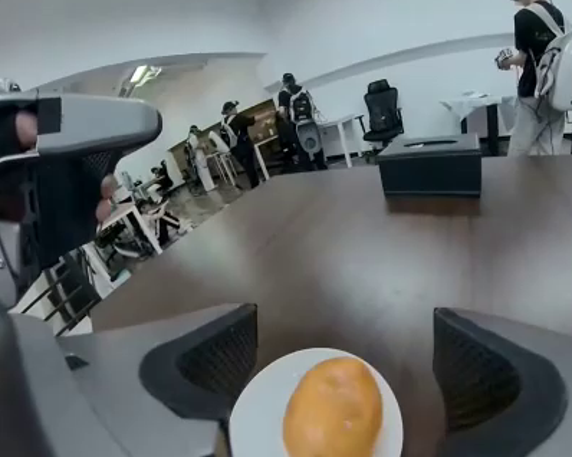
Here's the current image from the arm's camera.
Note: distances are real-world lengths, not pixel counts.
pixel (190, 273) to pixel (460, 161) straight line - 0.6 metres
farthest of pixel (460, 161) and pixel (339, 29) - pixel (339, 29)
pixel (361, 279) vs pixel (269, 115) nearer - pixel (361, 279)
